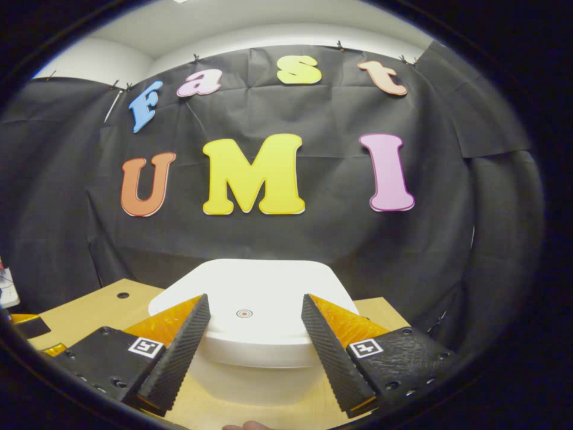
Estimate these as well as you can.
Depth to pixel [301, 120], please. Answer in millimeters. about 620 mm
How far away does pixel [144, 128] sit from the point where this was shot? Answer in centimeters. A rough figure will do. about 65 cm
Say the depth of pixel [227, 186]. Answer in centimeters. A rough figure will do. about 63 cm
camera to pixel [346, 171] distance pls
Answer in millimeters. about 595 mm
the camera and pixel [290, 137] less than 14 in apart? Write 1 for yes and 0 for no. 0
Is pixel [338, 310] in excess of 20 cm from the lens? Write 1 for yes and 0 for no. 0
